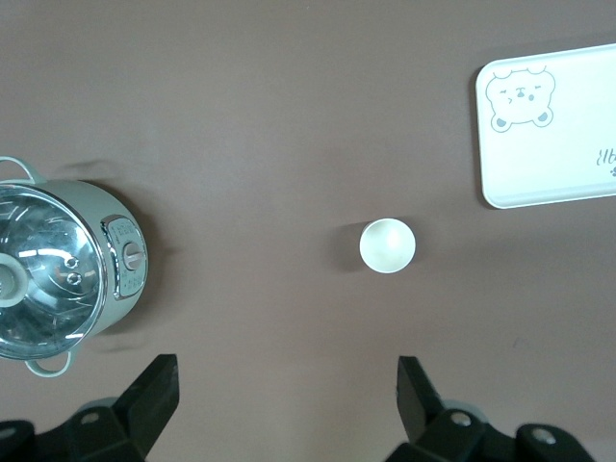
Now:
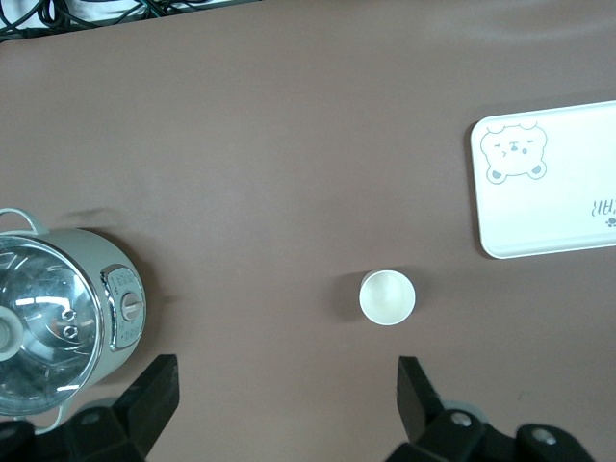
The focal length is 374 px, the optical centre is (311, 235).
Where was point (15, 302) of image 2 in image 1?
[18, 254]
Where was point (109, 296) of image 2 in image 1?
[110, 247]
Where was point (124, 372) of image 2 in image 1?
[129, 323]
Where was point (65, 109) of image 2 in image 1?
[55, 54]
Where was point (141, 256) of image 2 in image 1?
[140, 208]
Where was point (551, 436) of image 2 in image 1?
on the gripper
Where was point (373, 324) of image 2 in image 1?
[374, 273]
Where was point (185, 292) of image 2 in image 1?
[186, 243]
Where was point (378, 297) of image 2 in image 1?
[379, 246]
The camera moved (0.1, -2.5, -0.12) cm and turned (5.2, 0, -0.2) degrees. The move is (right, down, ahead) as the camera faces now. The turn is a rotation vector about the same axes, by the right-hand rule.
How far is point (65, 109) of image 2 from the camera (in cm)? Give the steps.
Same point in image 1: (55, 54)
Lens distortion: small
Corrected for the turn = (55, 54) rotated by (-5.2, 0, 0.2) degrees = (65, 93)
Shift in y = 93 - 109 = -16 px
Pixels from centre = 93 - 235 = -142 px
Depth = (focal length × move down - pixels from centre × move ahead) / shift = (374 × (-2.5) - (-142) × (-0.12)) / (-16) = (-935 - 17.04) / (-16) = -952.04 / (-16) = 59.5 cm
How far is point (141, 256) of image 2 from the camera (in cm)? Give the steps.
Same point in image 1: (140, 208)
Lens distortion: small
Corrected for the turn = (140, 208) rotated by (-5.2, 0, 0.2) degrees = (140, 241)
Shift in y = 241 - 256 = -15 px
Pixels from centre = 241 - 235 = 6 px
Depth = (focal length × move down - pixels from centre × move ahead) / shift = (374 × (-2.5) - 6 × (-0.12)) / (-15) = (-935 - (-0.72)) / (-15) = -934.28 / (-15) = 62.3 cm
